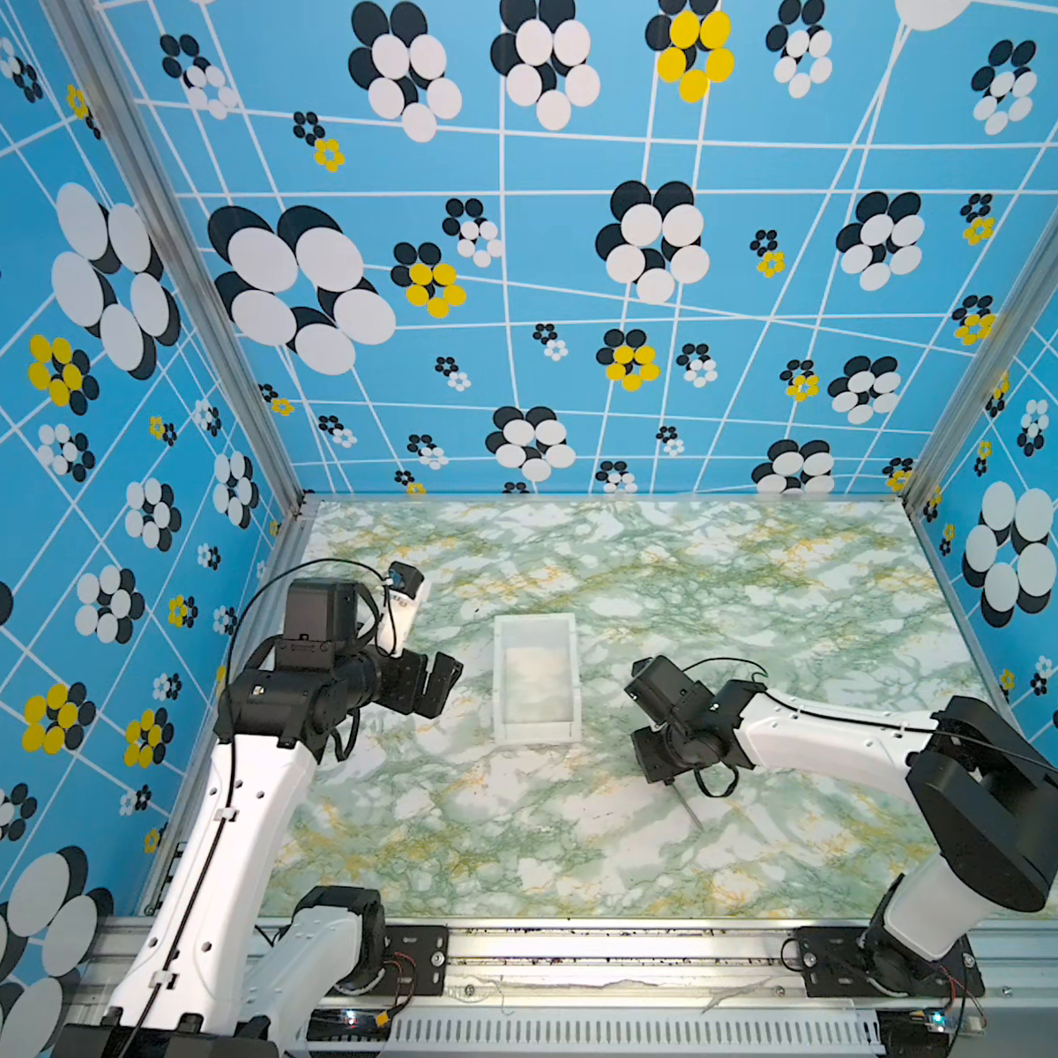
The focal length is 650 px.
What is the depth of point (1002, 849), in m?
0.441
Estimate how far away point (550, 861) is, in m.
0.823
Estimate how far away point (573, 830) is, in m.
0.847
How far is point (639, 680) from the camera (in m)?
0.728
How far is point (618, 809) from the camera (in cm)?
86.6
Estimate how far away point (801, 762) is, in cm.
58.9
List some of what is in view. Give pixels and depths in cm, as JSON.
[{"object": "white translucent plastic bin", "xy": [538, 681], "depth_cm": 98.2}]
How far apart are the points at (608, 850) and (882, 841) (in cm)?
35.4
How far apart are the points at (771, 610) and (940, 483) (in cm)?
42.6
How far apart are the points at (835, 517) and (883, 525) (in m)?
0.086
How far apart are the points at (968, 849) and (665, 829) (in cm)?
44.2
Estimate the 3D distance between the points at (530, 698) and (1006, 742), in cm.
61.9
